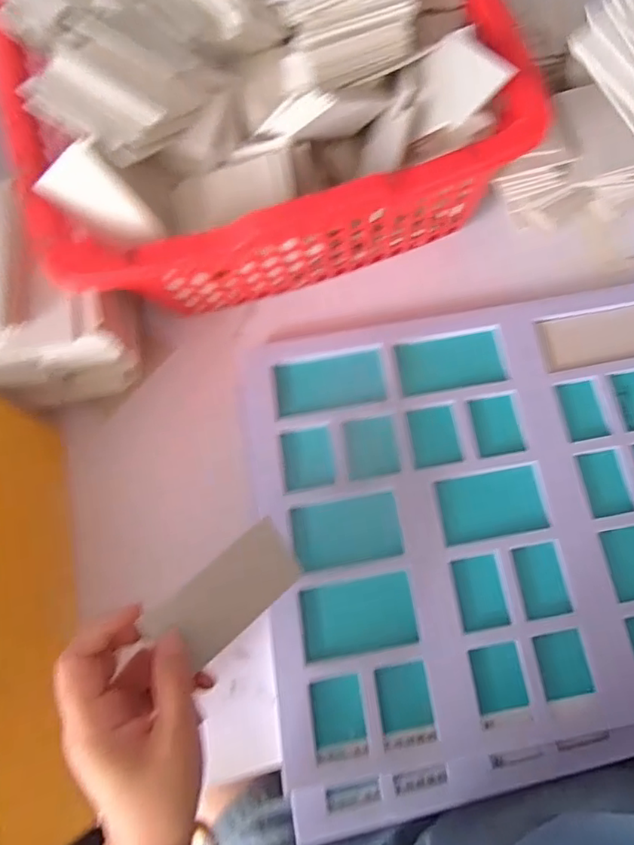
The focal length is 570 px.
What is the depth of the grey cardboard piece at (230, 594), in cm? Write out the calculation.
Edges: (143, 644), (282, 535)
Real size ~ 11.5 cm
Size in the image = sqrt((282 - 143)**2 + (644 - 535)**2) = 177 px
Depth = focal length * real size / size in the image = 570 * 11.5 / 177 = 37.0 cm
